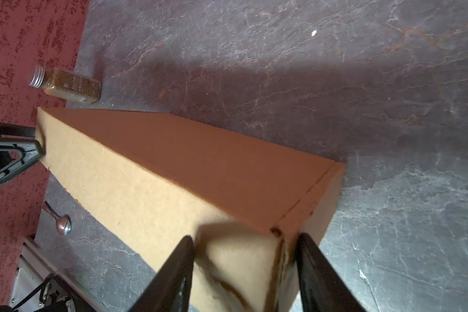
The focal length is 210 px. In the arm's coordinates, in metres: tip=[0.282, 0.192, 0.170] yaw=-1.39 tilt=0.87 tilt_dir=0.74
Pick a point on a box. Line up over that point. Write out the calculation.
Box: pixel (157, 178)
Spot straight below the gripper: (239, 247)
Error right in the picture ≈ -0.040 m
Error up in the picture ≈ 0.029 m
Picture right, in the arm's axes = (cos(yaw), sin(yaw)) = (cos(-1.39), sin(-1.39)) = (0.180, -0.984)
Picture up, in the arm's axes = (-sin(yaw), cos(yaw)) = (0.984, 0.180)
Move = error right * picture right + error up * picture up = -0.040 * (0.180, -0.984) + 0.029 * (0.984, 0.180) = (0.021, 0.045) m
Goal = tip + move = (0.282, 0.192) + (0.021, 0.045) = (0.303, 0.237) m
Length of the move = sqrt(0.021^2 + 0.045^2) = 0.050 m
Lined up before the move (within 0.02 m)? 0.050 >= 0.02, so no
